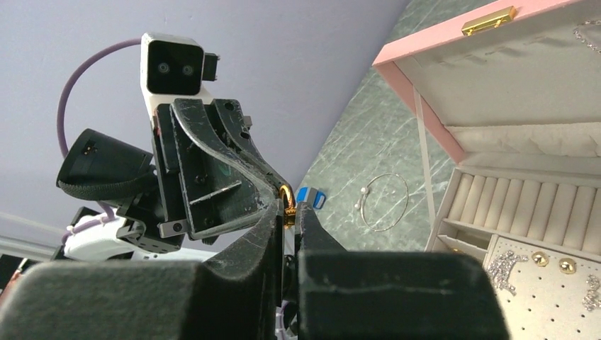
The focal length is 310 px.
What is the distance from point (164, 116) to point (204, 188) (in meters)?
0.061

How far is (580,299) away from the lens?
0.775ft

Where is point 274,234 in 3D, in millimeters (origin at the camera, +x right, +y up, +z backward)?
(-10, -21, -99)

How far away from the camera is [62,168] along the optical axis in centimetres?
24.4

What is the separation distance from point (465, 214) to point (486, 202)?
0.026 m

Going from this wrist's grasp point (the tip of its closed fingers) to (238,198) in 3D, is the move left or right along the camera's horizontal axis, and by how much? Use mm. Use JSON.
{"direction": "left", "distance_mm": 36}

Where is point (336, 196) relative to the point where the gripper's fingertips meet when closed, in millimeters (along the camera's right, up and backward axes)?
(72, -43, -529)

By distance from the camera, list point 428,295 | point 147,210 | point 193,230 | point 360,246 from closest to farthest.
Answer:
point 428,295, point 193,230, point 147,210, point 360,246

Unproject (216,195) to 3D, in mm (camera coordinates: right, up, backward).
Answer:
(-59, -18, -203)

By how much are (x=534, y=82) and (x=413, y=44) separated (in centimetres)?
9.7

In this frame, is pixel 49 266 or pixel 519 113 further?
pixel 519 113

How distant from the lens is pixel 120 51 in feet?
2.065

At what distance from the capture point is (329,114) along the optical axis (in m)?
0.817

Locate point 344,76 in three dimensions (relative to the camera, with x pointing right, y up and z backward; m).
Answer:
(0.100, 0.238, -0.798)

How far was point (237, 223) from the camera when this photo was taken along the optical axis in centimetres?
18.7

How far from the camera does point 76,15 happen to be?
1.929 ft

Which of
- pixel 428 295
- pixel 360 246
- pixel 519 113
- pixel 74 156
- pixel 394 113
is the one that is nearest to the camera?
pixel 428 295

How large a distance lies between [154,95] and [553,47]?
0.287 meters

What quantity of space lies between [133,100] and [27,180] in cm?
28.7

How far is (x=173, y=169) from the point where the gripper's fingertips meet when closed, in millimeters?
111

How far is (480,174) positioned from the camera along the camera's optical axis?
1.139 feet

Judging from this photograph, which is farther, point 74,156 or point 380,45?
point 380,45

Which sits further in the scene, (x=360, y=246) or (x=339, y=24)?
(x=339, y=24)

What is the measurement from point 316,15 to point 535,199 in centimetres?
61.5

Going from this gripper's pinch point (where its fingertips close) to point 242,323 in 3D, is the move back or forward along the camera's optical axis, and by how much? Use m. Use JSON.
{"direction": "back", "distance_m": 0.097}

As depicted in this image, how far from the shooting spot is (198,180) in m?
0.213

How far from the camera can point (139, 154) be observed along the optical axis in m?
0.277
